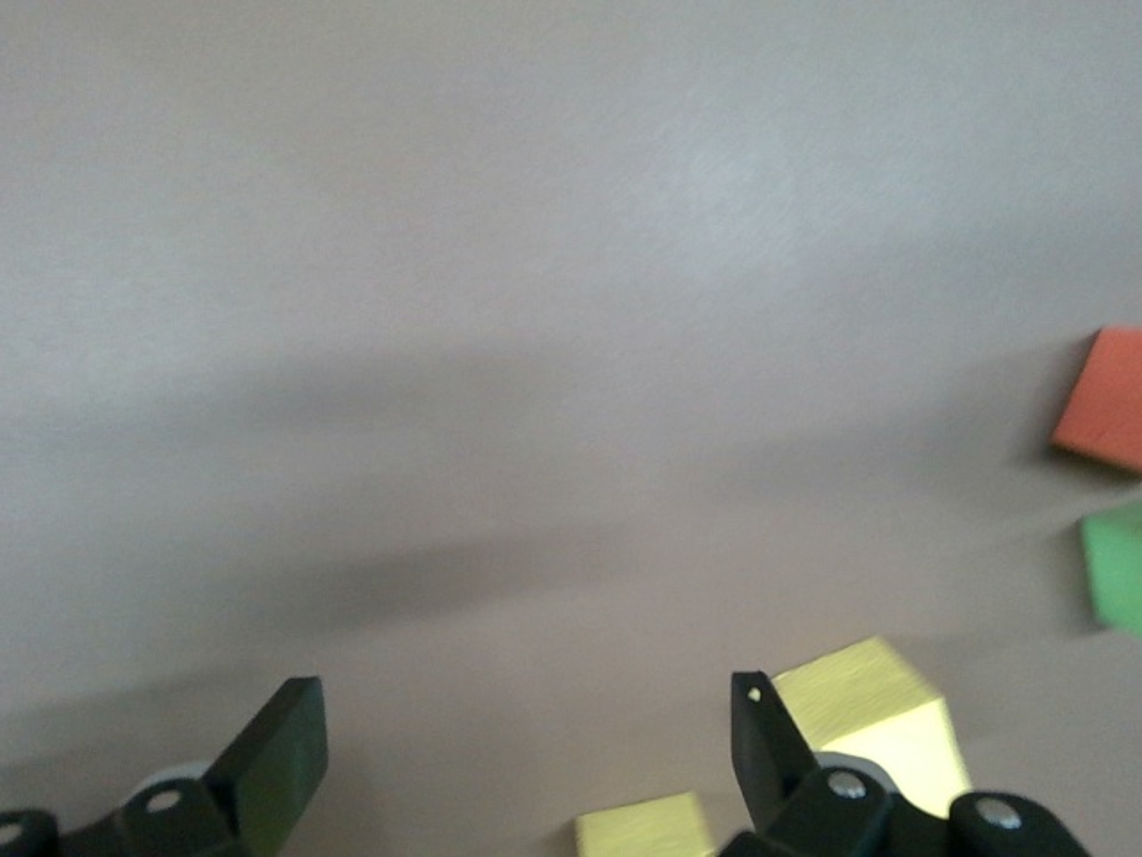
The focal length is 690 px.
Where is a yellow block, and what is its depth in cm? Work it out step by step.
Position in the image: (668, 825)
Edges: (577, 824), (705, 824)
Apparent size = 705 - 577 = 128 px
Real size ≈ 6.7 cm
Distance = focal length · real size / apparent size = 690 · 6.7 / 128 = 36.1 cm
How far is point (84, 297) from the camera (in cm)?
30.3
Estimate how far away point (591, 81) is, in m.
0.297
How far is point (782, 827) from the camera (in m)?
0.093
